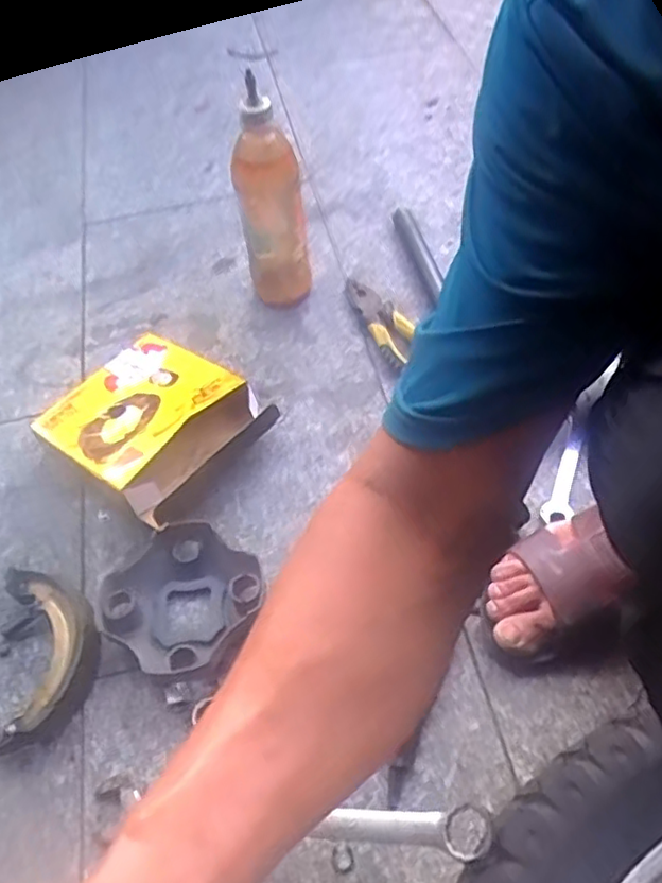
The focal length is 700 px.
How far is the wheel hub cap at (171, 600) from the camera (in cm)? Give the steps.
Edges: (253, 555), (140, 669)
Physical size ~ 13.1 cm
Size in pixels = sqrt((253 - 140)**2 + (669 - 555)**2) = 161 px
Distance from the camera = focal length * physical size / size in pixels = 700 * 13.1 / 161 = 57.0 cm
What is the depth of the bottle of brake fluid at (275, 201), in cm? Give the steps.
Edges: (246, 68), (294, 304)
Physical size ~ 23.7 cm
Size in pixels = sqrt((294 - 246)**2 + (304 - 68)**2) = 241 px
Distance from the camera = focal length * physical size / size in pixels = 700 * 23.7 / 241 = 68.8 cm
